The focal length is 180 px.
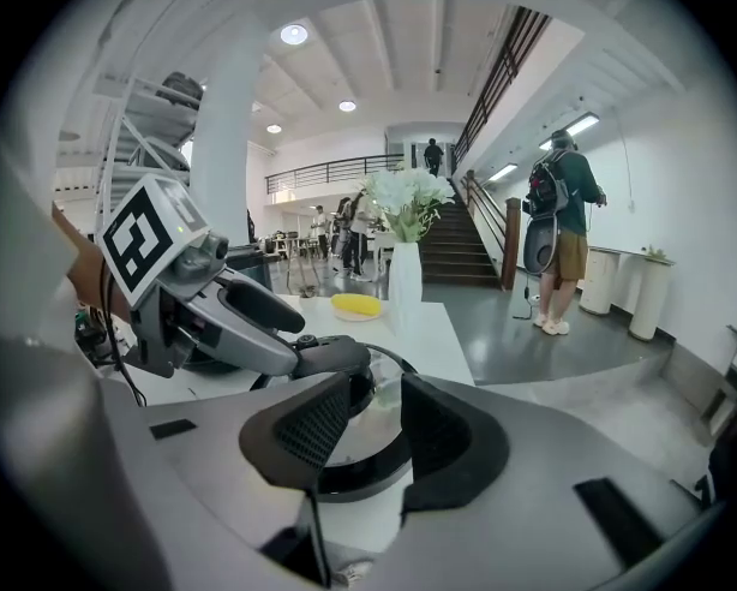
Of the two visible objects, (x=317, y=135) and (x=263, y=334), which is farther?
(x=317, y=135)

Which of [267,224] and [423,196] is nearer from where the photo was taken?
[423,196]

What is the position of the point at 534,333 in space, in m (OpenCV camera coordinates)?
(1.438, 0.351, 1.228)

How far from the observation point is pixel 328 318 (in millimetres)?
521

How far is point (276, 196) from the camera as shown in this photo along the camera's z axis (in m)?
6.38

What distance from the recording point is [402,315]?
1.265ft

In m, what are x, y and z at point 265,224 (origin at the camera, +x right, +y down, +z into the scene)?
(-4.089, -2.780, 6.375)

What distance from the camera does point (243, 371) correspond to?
304 millimetres

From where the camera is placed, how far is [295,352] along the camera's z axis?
0.14 metres

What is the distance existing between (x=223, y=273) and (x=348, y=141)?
7858 millimetres

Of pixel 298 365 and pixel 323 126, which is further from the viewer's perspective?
pixel 323 126

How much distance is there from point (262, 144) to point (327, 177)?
3079 millimetres

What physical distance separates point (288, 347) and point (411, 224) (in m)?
0.28

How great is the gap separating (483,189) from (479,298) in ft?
8.27

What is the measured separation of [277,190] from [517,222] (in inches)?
314.58

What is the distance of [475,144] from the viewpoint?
2624 millimetres

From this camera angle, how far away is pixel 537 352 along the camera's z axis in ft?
3.34

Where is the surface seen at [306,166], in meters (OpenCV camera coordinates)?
(-2.453, -4.978, 5.936)

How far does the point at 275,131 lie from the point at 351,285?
7.16m

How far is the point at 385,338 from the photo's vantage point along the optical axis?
415 mm

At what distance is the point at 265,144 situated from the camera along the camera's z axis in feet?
17.60

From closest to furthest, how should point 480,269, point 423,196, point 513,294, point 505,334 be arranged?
point 423,196 → point 505,334 → point 513,294 → point 480,269

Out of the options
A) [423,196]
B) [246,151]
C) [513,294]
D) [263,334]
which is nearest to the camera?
[263,334]
